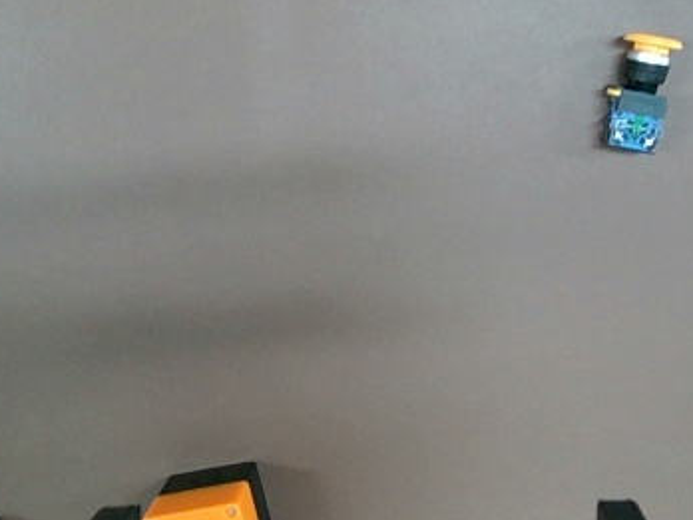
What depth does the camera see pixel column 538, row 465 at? 59.1 centimeters.
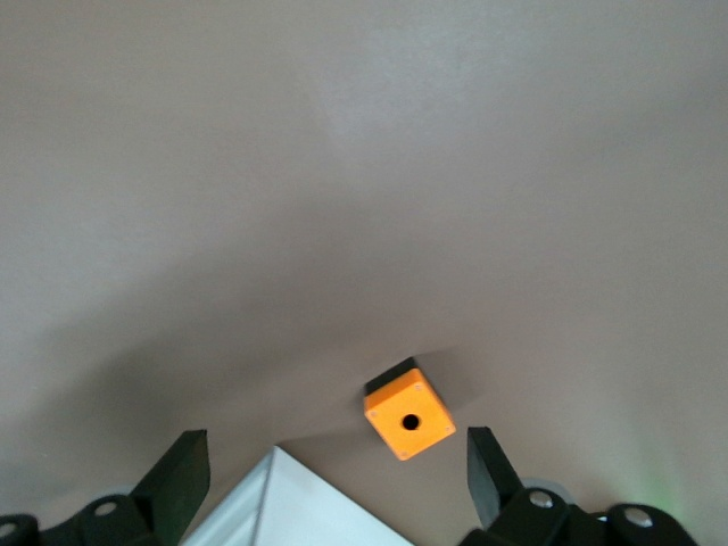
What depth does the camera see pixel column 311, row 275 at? 50.5 centimeters.
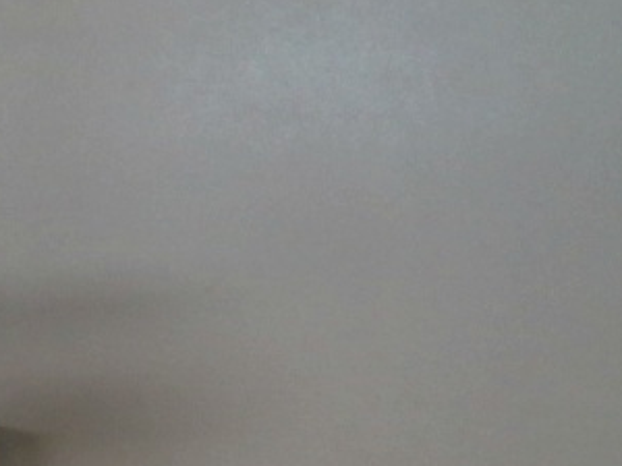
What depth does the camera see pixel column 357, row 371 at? 62.9 centimeters.
